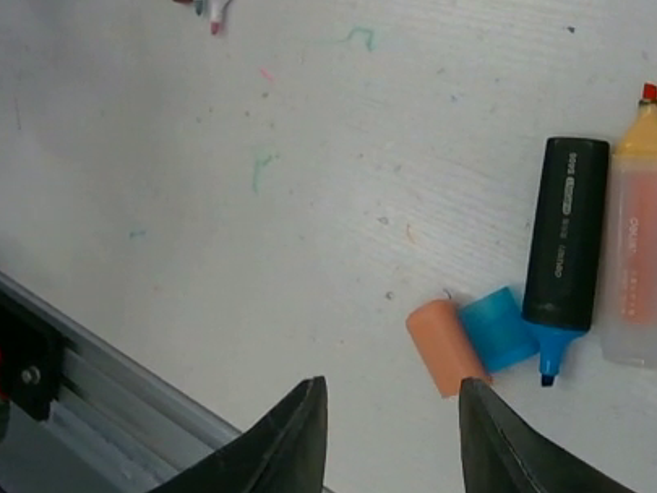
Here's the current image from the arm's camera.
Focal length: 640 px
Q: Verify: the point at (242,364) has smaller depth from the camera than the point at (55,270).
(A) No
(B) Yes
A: B
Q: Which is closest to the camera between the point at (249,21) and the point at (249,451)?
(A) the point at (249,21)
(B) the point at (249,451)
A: B
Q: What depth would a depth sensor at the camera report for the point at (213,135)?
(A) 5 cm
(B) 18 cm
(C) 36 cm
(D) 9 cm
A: C
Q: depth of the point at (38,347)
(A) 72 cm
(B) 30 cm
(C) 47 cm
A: C
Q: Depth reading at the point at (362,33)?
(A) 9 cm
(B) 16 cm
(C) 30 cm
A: C
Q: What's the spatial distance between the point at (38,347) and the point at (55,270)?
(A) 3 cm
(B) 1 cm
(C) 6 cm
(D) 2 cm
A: C
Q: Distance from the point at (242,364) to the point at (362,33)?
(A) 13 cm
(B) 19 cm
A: B
